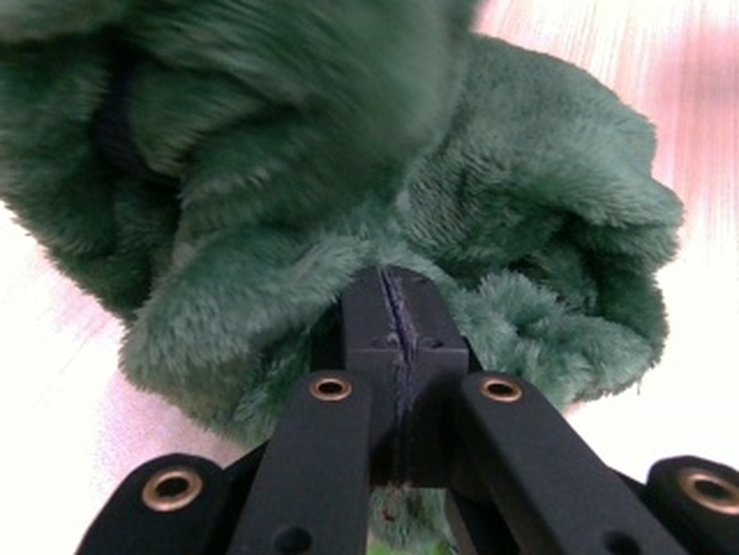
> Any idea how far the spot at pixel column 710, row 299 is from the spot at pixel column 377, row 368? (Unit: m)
0.14 metres.
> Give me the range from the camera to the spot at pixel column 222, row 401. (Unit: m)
0.09 metres.
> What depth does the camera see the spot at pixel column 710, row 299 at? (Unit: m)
0.17 metres.
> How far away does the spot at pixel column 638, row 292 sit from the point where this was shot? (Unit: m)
0.10 metres.
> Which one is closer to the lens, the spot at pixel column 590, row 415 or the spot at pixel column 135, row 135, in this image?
The spot at pixel column 135, row 135.
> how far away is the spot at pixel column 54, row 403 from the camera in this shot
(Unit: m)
0.12 metres.
